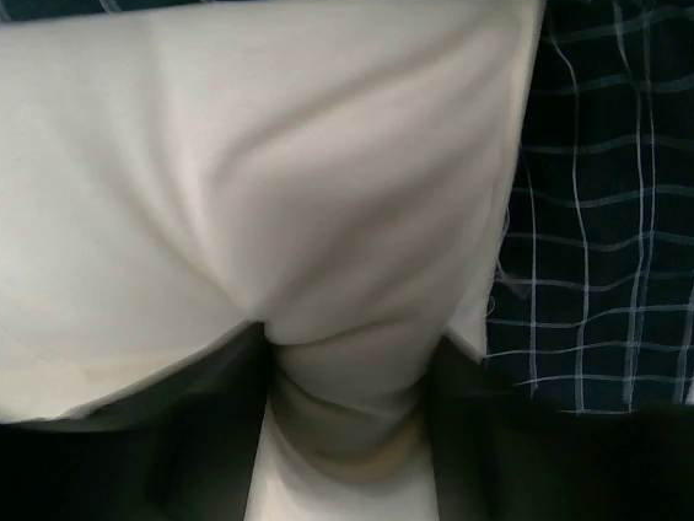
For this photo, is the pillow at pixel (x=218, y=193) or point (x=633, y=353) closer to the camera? pillow at pixel (x=218, y=193)
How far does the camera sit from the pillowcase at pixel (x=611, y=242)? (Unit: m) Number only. 0.154
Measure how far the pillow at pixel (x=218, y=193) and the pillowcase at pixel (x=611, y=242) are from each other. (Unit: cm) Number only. 12.4
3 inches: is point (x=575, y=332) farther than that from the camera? Yes
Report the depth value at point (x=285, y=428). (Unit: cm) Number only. 12.8
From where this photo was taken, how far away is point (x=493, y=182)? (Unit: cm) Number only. 11.8
